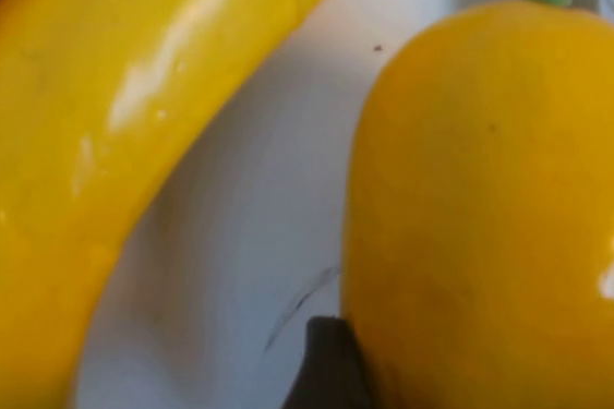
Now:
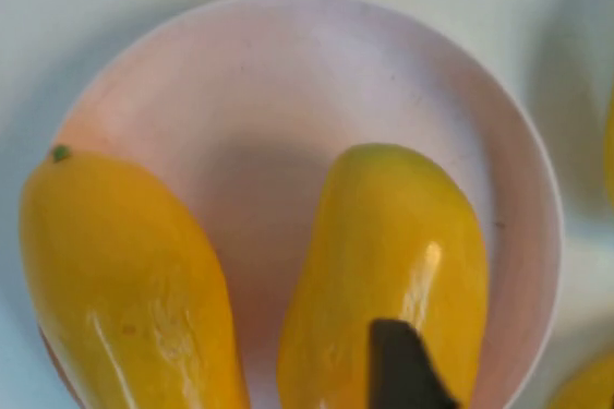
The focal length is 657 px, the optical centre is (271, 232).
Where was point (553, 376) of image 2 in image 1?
out of view
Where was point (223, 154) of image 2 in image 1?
out of view
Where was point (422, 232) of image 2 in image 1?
out of view
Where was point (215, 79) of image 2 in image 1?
out of view
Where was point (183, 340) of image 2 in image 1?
out of view
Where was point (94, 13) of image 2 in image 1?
out of view
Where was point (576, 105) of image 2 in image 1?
out of view
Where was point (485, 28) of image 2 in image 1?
out of view
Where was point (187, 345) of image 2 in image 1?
out of view
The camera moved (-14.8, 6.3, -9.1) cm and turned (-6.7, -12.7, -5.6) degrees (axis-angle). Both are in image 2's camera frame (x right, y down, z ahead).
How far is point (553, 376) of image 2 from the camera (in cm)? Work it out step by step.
Match in image 1: out of view, so can't triangulate
Depth by eye ≈ 24.9 cm
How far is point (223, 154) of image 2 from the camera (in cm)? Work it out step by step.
Match in image 1: out of view, so can't triangulate
Depth by eye ≈ 23.7 cm
